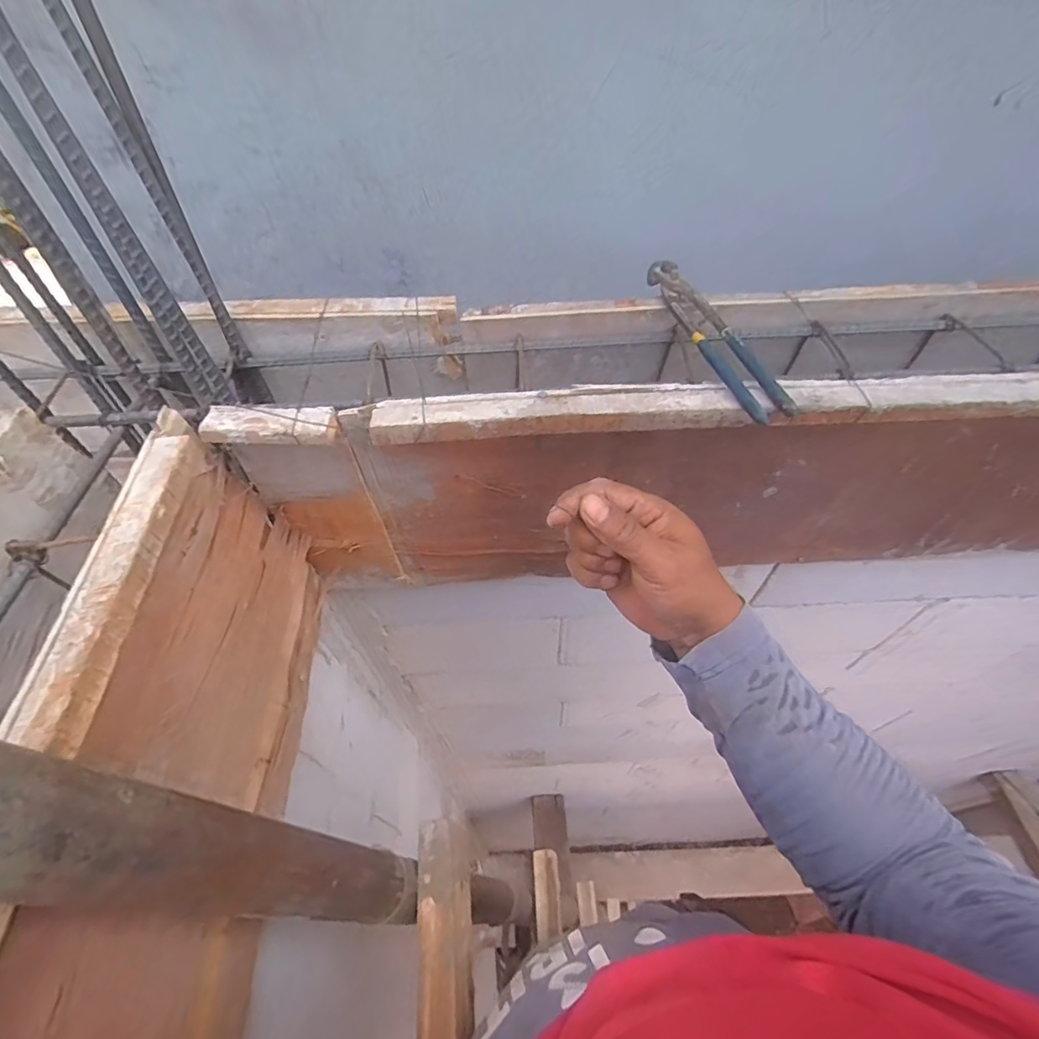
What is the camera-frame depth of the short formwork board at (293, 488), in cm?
54.9
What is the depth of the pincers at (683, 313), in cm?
48.1
